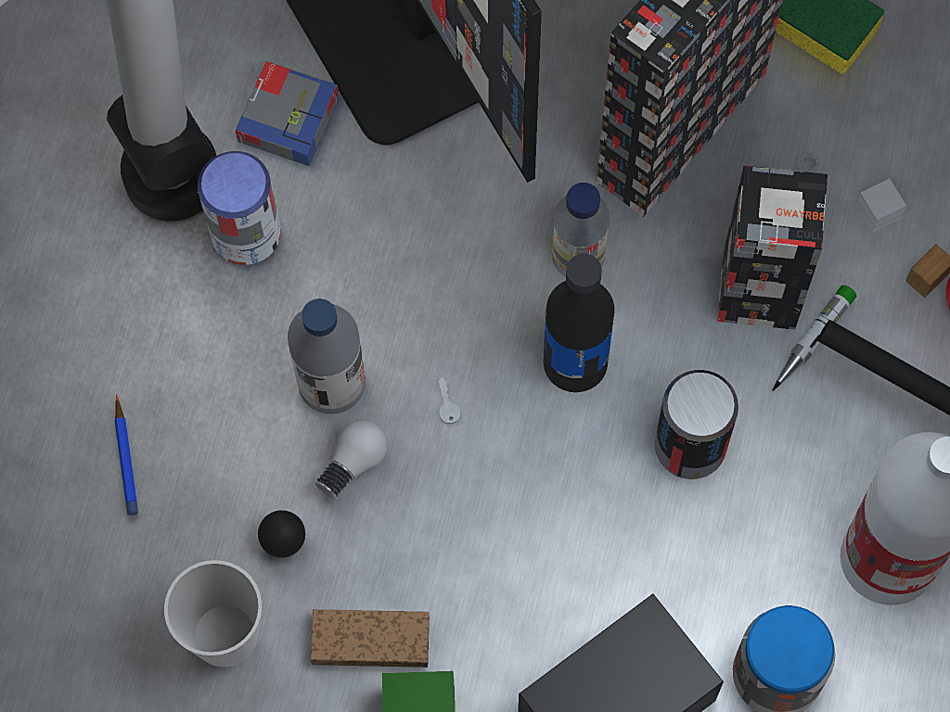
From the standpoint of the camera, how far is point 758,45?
2.277 m

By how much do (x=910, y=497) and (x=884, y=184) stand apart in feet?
1.436

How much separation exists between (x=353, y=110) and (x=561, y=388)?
34.2cm

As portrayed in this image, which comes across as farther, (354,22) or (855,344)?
(354,22)

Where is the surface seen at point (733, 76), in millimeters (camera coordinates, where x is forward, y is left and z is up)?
(2271, -238, 258)

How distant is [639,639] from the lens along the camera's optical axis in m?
2.114

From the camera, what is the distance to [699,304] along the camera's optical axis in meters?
2.305

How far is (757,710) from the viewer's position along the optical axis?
85.28 inches

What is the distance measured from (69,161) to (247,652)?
0.523 meters

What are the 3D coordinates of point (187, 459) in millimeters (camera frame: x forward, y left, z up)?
(2258, 263, -95)

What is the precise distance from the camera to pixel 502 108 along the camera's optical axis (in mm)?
2142

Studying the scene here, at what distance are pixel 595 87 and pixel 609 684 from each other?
1.997 ft

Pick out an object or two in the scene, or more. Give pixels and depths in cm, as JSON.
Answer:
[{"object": "ball", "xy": [281, 534], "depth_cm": 219.0}, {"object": "block", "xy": [930, 271], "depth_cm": 227.7}]

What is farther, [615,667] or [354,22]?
[354,22]

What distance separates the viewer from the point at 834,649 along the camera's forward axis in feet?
6.916

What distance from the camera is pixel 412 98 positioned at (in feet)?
7.769

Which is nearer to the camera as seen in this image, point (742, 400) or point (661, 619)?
point (661, 619)

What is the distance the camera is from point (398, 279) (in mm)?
2316
